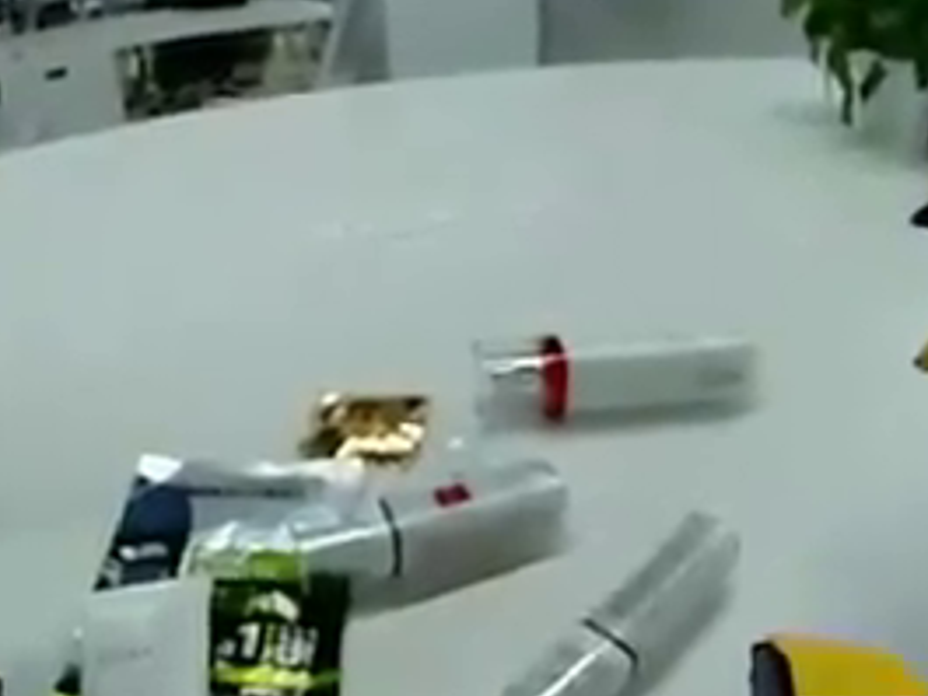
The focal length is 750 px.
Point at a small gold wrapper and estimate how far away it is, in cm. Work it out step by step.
Position in the image: (358, 424)
Edge pixels: (309, 428), (425, 428)
Apparent span = 425 − 309 = 116 px
Physical span ≈ 6.4 cm
Distance = focal length × physical span / apparent span = 750 × 6.4 / 116 = 41.4 cm
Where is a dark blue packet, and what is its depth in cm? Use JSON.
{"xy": [145, 522], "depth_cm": 34.5}
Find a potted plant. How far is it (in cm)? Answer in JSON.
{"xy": [905, 22], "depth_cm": 73.0}
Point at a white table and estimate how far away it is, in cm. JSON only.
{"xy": [274, 232], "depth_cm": 67.0}
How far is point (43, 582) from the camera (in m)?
0.318
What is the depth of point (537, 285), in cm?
54.5
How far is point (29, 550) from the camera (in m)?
0.335
